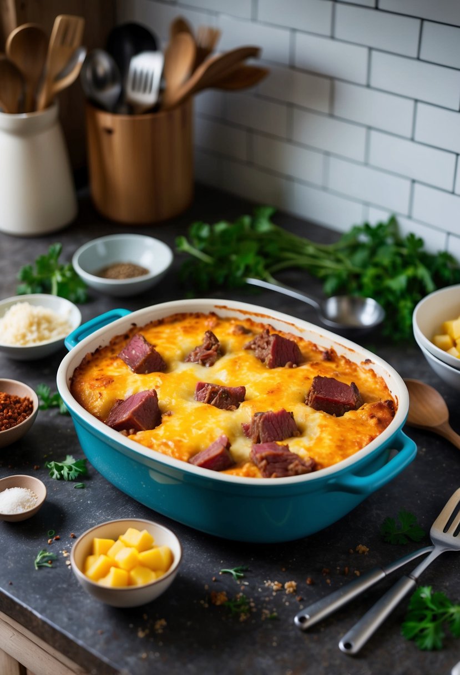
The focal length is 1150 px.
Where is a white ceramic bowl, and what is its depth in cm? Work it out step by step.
Location: (127, 591)
Edge pixels: (71, 564), (181, 559)
Apparent size = √((181 − 71)² + (564 − 559)²) = 110 px
Real size ≈ 8.7 cm
Depth = focal length × real size / apparent size = 1150 × 8.7 / 110 = 91.0 cm
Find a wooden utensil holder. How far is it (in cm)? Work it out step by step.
Location: (140, 163)
Edge pixels: (137, 115), (146, 224)
Apparent size = √((146 − 137)² + (224 − 115)²) = 109 px
Real size ≈ 13.4 cm
Depth = focal length × real size / apparent size = 1150 × 13.4 / 109 = 141.4 cm
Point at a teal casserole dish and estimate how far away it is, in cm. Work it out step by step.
Location: (227, 490)
Edge pixels: (65, 404), (387, 483)
Apparent size = √((387 − 65)² + (483 − 404)²) = 332 px
Real size ≈ 27.7 cm
Depth = focal length × real size / apparent size = 1150 × 27.7 / 332 = 95.9 cm
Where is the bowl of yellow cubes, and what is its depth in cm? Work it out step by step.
Location: (127, 562)
Edge pixels: (71, 565), (181, 556)
Apparent size = √((181 − 71)² + (565 − 556)²) = 110 px
Real size ≈ 8.8 cm
Depth = focal length × real size / apparent size = 1150 × 8.8 / 110 = 92.0 cm
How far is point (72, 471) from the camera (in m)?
1.065
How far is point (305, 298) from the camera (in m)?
1.284
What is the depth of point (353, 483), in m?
0.936
